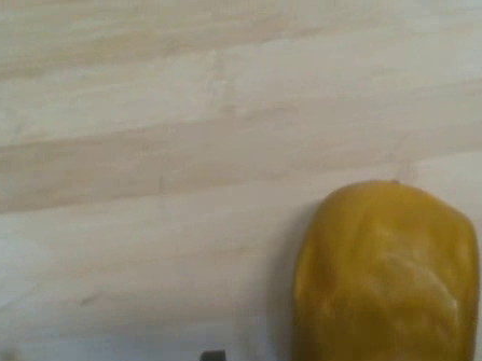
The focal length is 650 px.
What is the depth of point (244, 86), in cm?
22.9
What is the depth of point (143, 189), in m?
0.234
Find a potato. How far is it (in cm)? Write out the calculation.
Pixel: (386, 283)
Opposite edges: (293, 321), (474, 331)
Apparent size = √((474 - 293)² + (331 - 321)²) = 181 px
Real size ≈ 5.1 cm
Distance = focal length × real size / apparent size = 650 × 5.1 / 181 = 18.3 cm
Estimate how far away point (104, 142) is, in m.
0.234
